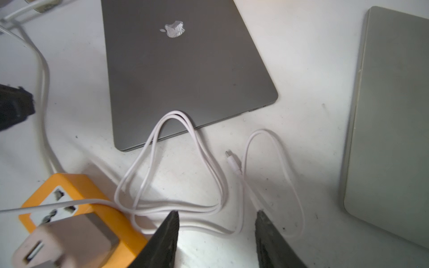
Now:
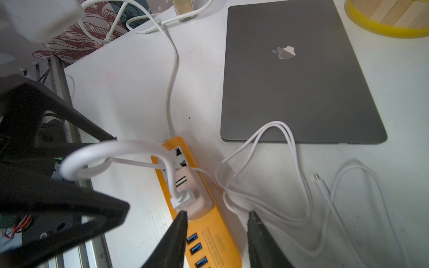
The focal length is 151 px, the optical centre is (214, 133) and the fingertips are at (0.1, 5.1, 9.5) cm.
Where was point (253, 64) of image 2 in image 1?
[141, 51]
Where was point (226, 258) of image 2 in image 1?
out of view
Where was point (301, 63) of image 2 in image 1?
[192, 37]
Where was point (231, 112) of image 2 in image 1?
[124, 115]
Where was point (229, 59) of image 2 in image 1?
[112, 51]
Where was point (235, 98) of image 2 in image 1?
[125, 97]
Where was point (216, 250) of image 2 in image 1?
out of view
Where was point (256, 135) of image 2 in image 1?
[153, 134]
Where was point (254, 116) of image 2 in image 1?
[150, 112]
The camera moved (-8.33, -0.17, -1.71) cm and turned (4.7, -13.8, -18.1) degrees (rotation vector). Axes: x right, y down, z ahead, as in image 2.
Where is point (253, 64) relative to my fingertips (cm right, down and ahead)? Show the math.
Same point in image 1: (141, 51)
Lens distortion: small
With the camera's turn undone = (141, 51) rotated by (-4.7, 13.8, 18.1) degrees = (207, 59)
Parallax in x = 207 - 253 = -46 px
Pixels from centre = 207 - 214 = -7 px
Depth = (focal length * move right - pixels from centre * move ahead) / parallax = (151 * (-8.33) - (-7) * (-1.71)) / (-46) = (-1257.83 - 11.97) / (-46) = -1269.8 / (-46) = 27.6 cm
Right of the camera: about 7.3 cm
Down from the camera: about -11.7 cm
Offset = (right, down, depth) - fingertips = (7.3, -11.7, 27.6) - (0.1, 5.1, 9.5) = (7.2, -16.8, 18.1) cm
Between the fingers? no
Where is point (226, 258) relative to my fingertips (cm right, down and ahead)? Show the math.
Same point in image 1: out of view, so can't triangulate
Depth by eye: about 14.7 cm
Right of the camera: about 1.2 cm
Down from the camera: about 11.5 cm
Offset = (right, down, depth) - fingertips = (1.2, 11.5, 14.7) - (0.1, 5.1, 9.5) = (1.1, 6.4, 5.2) cm
Between the fingers? no
